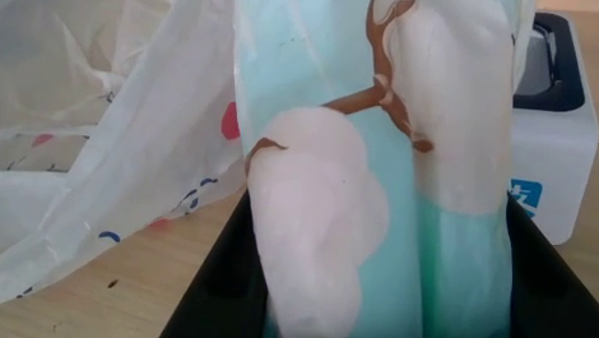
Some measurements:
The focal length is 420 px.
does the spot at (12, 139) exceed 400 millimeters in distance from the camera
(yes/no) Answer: no
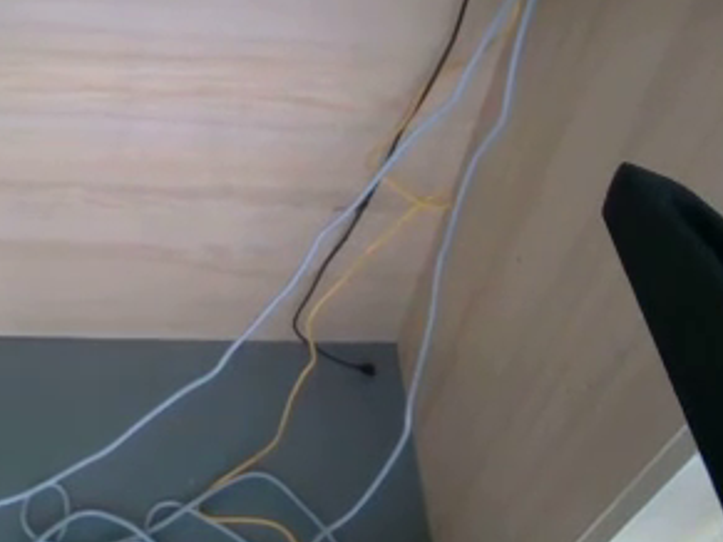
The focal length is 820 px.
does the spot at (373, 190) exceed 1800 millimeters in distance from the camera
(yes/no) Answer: no
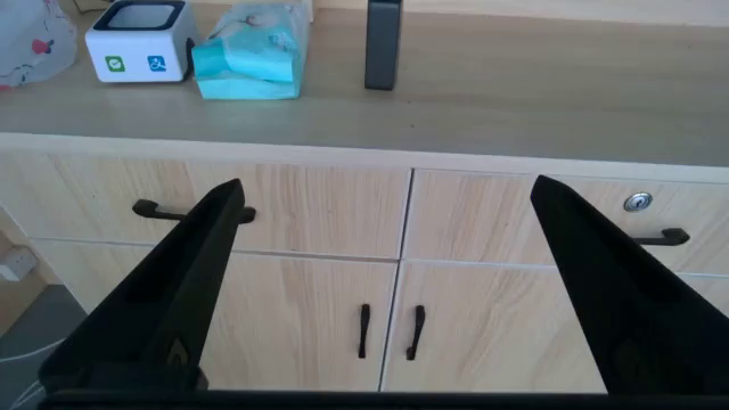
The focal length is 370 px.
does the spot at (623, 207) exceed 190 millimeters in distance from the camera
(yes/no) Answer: yes
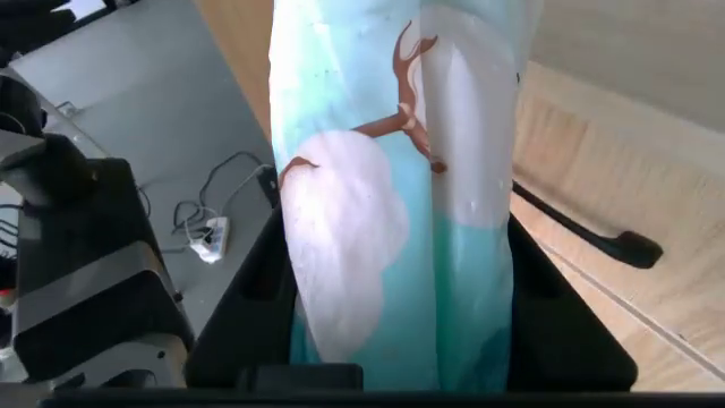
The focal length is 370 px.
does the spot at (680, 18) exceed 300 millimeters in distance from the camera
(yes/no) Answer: no
